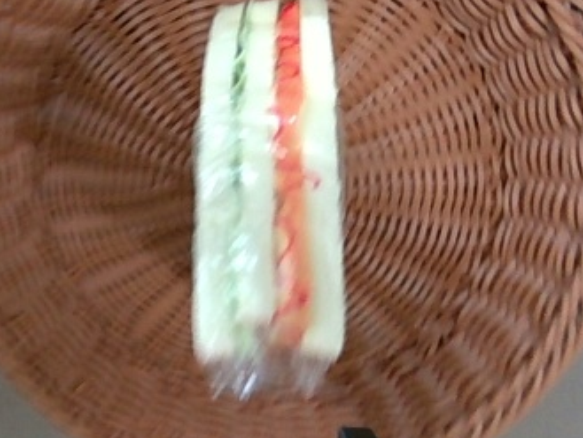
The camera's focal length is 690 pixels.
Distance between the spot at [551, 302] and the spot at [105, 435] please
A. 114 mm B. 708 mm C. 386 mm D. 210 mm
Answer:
D. 210 mm
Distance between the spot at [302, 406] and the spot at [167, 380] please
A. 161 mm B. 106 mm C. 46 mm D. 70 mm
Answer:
D. 70 mm
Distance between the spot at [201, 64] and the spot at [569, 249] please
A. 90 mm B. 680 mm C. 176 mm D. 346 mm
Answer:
C. 176 mm
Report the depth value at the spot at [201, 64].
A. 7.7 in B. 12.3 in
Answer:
B. 12.3 in
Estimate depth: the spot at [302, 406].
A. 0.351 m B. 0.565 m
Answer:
A. 0.351 m
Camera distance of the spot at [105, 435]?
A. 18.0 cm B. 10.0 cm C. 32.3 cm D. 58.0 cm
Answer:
C. 32.3 cm
